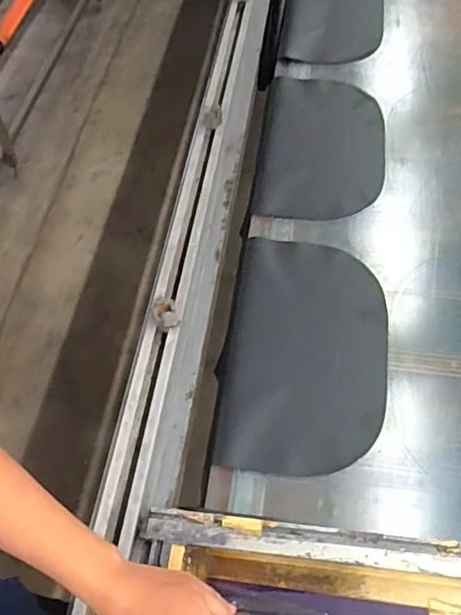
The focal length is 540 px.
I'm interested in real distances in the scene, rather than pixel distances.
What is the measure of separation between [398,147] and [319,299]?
39.0cm

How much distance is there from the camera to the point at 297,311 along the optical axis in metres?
0.838

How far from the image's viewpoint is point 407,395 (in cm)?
75.2

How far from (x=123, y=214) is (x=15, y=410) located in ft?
2.639

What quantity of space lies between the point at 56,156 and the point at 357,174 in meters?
1.505

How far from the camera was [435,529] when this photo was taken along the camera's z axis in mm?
631

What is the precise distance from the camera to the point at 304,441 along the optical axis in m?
0.698

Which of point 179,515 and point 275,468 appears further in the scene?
point 275,468

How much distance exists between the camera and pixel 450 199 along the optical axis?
995 mm

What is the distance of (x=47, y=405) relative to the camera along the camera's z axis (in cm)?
162.5

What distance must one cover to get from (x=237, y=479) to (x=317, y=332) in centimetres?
26.0

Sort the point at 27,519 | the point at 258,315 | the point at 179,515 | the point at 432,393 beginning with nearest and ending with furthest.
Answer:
the point at 27,519 < the point at 179,515 < the point at 432,393 < the point at 258,315

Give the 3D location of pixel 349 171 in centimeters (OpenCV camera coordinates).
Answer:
(20.8, -23.0, 104.2)

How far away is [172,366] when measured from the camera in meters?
0.765

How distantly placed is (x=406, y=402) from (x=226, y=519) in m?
0.307

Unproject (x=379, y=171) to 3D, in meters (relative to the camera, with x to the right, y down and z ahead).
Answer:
(0.259, -0.226, 1.037)

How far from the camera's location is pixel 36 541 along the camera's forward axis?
15.90 inches

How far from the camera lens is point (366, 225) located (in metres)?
0.957

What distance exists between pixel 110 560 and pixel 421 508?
0.403 metres

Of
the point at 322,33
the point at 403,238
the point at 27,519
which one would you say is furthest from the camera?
the point at 322,33

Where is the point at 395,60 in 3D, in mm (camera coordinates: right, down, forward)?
(334, -487, 1255)

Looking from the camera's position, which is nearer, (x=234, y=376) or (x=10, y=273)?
(x=234, y=376)

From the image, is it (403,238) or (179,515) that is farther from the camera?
(403,238)
